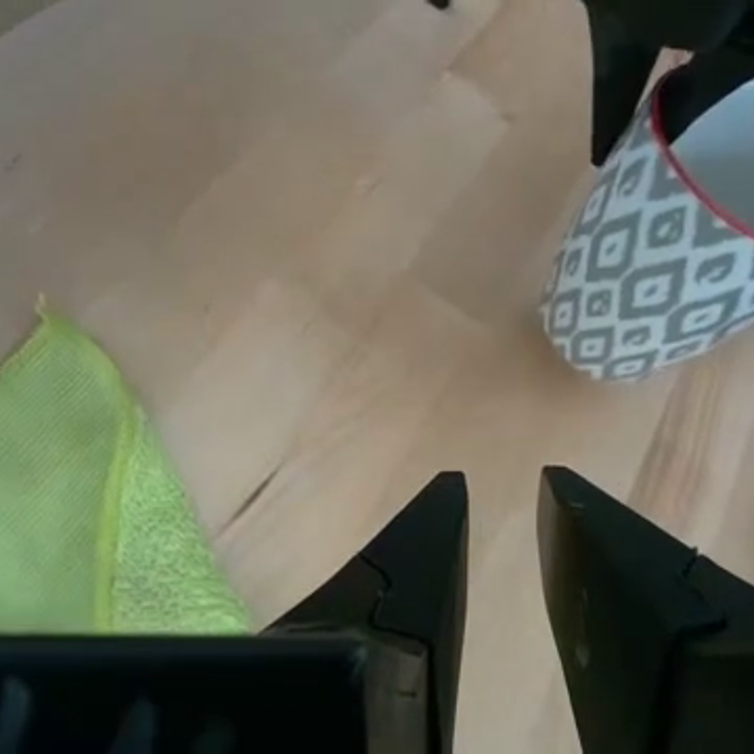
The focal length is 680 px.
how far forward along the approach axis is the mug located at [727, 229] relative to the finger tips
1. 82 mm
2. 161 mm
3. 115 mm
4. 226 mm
3
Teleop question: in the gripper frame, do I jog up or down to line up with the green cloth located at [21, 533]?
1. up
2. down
2
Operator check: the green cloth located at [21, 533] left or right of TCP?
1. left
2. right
1
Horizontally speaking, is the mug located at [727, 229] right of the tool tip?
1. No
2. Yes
2
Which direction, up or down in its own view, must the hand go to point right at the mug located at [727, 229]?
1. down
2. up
2
